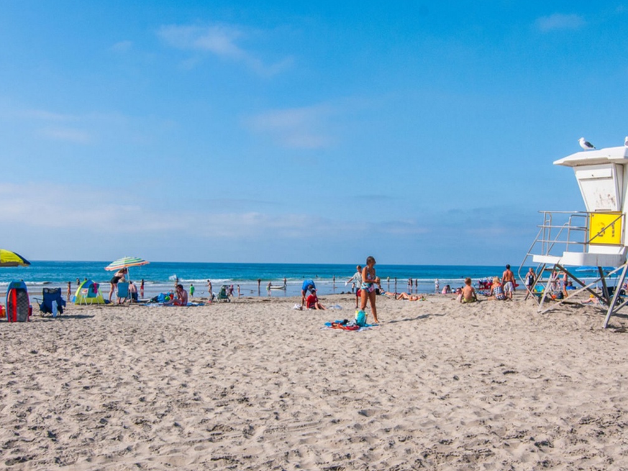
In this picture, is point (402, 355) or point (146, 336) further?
point (146, 336)

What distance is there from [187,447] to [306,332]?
299 inches

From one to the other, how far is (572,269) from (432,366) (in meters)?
35.3

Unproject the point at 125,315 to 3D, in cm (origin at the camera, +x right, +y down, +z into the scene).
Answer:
(-562, 240, 1674)

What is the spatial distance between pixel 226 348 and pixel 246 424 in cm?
472

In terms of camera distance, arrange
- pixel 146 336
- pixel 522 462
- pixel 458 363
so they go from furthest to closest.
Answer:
1. pixel 146 336
2. pixel 458 363
3. pixel 522 462

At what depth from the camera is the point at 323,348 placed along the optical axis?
9.69 m

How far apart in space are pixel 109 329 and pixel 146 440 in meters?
8.78

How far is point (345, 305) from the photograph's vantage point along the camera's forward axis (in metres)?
22.2

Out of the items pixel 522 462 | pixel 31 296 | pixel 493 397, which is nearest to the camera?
pixel 522 462

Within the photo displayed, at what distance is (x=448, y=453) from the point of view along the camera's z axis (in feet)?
14.4

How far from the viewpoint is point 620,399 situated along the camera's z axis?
238 inches

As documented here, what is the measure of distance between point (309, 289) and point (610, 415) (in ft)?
44.5

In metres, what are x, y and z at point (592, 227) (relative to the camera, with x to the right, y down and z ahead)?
(6.34, -0.18, 12.67)

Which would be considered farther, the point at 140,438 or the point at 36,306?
the point at 36,306

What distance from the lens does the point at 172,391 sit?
643cm

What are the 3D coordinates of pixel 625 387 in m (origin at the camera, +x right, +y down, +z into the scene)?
(3.75, 1.84, 6.65)

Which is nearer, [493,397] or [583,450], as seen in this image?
[583,450]

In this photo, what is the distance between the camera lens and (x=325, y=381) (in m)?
6.95

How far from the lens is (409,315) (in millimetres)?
14746

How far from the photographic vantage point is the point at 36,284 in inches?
1778

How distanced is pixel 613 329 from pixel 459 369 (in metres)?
5.90

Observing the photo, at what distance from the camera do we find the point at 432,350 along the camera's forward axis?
9342 mm
